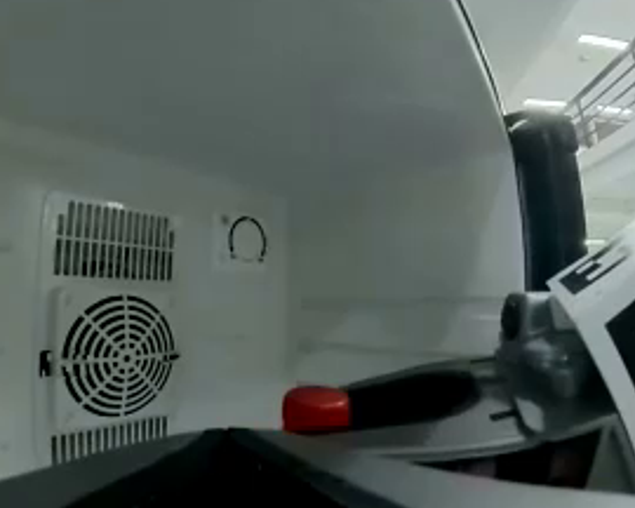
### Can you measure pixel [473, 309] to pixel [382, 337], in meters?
0.075 meters

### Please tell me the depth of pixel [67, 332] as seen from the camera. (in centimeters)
17.5 centimeters

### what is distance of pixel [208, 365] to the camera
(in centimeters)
26.5 centimeters

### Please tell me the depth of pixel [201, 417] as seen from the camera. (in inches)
10.1 inches

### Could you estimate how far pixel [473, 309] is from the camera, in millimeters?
262 millimeters

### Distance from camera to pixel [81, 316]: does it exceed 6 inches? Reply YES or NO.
YES

